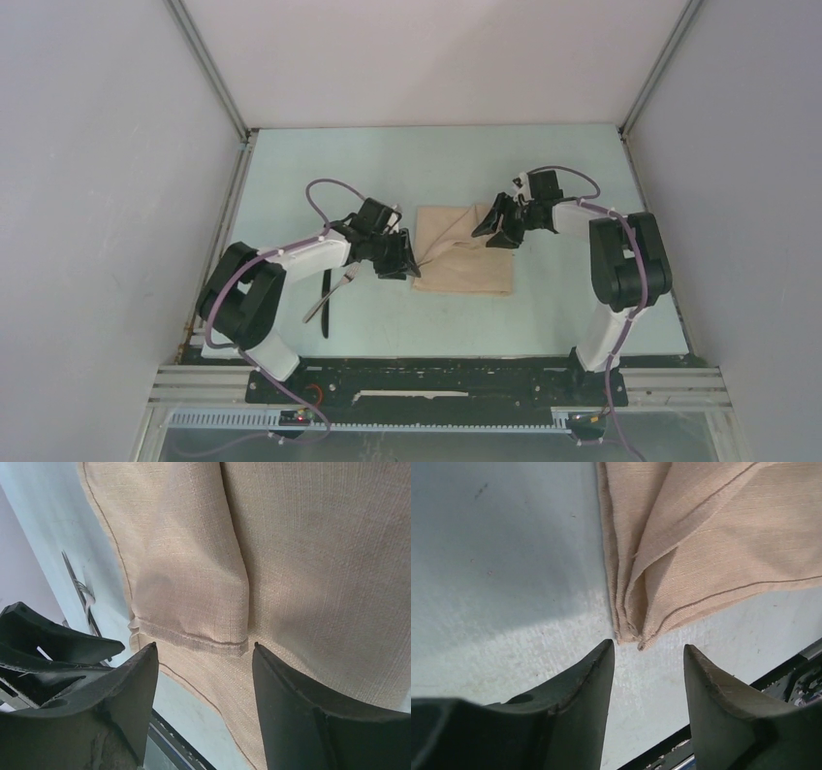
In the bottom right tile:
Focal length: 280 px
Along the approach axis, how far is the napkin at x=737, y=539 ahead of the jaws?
About 8.8 centimetres.
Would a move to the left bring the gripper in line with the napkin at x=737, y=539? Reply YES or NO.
NO.
